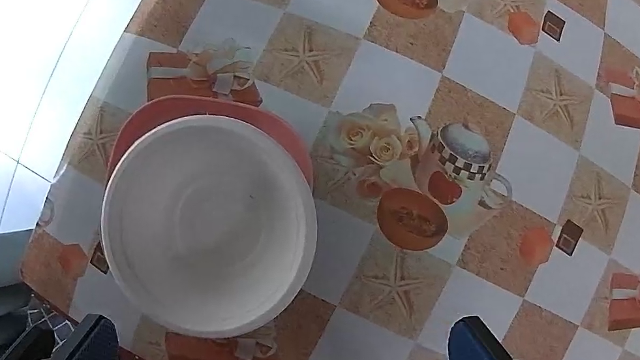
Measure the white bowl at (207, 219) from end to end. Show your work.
Actual size ≈ 13.0 cm
Opposite edges: (209, 115), (209, 337)
Size in the image = 337 − 115 = 222 px
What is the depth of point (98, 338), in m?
0.10
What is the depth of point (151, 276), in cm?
25.3
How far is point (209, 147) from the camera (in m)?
0.25
